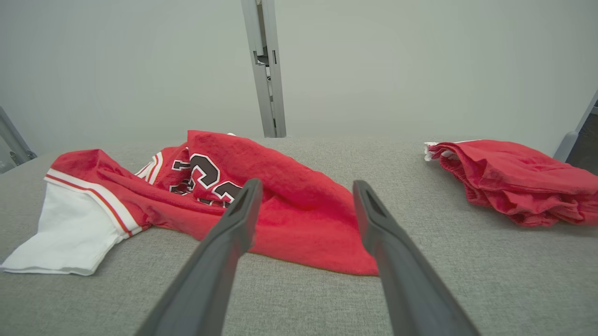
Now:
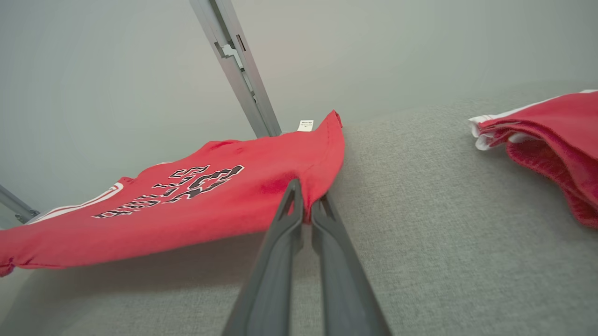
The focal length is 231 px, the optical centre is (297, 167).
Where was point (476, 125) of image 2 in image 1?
[427, 146]
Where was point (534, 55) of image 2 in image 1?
[495, 124]
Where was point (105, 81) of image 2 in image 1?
[150, 55]
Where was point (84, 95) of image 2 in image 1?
[127, 61]
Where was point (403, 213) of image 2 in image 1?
[371, 184]
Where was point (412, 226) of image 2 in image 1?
[375, 190]
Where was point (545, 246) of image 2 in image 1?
[447, 210]
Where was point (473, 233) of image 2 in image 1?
[409, 199]
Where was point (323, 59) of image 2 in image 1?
[335, 87]
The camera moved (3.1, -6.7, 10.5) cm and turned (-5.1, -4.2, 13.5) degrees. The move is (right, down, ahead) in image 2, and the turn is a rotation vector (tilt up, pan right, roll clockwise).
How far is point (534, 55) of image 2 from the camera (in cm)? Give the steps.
Match in image 1: (495, 124)
Lens distortion: too large to triangulate
Estimated depth ≈ 53.1 cm
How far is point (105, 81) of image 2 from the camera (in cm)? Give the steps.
Match in image 1: (150, 55)
Lens distortion: too large to triangulate
Estimated depth ≈ 57.0 cm
